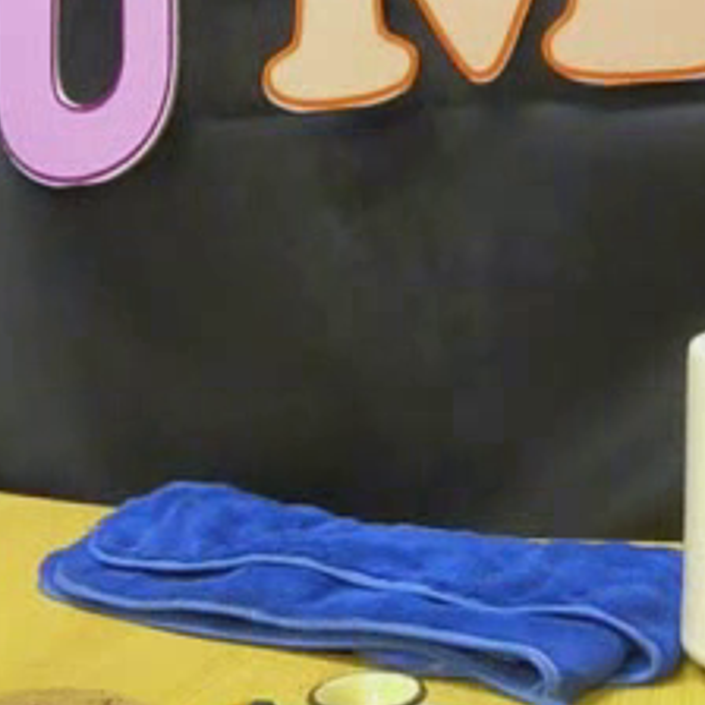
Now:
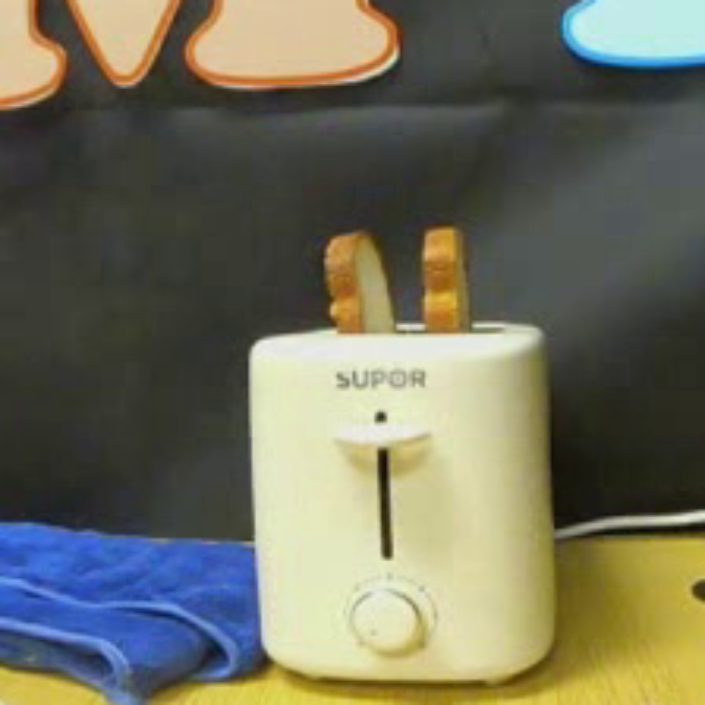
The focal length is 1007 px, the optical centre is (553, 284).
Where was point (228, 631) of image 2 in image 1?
[649, 633]
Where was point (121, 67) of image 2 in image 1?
[476, 63]
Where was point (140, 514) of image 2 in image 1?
[509, 515]
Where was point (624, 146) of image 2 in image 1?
out of view
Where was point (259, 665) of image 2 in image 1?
[678, 667]
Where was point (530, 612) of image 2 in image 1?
out of view
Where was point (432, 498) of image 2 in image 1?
out of view
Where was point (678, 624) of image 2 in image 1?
out of view
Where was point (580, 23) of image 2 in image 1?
out of view
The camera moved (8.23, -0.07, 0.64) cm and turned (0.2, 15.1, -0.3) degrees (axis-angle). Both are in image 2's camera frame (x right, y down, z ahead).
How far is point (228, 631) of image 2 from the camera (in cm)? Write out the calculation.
Match in image 1: (649, 633)
Lens distortion: too large to triangulate
Depth: about 44.6 cm
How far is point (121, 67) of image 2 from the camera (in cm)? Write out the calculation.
Match in image 1: (476, 63)
Lens distortion: too large to triangulate
Depth: about 74.6 cm
